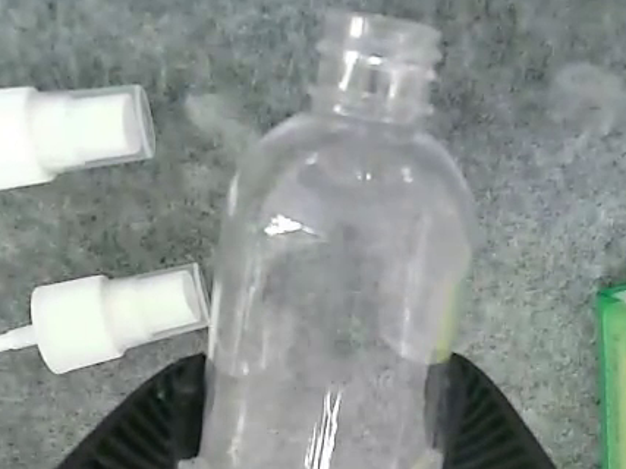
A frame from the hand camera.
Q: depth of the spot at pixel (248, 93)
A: approx. 17.1 cm
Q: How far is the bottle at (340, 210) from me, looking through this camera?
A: approx. 12.6 cm
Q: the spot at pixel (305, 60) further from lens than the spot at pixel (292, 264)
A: yep
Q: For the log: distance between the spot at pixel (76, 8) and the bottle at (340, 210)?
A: approx. 8.7 cm
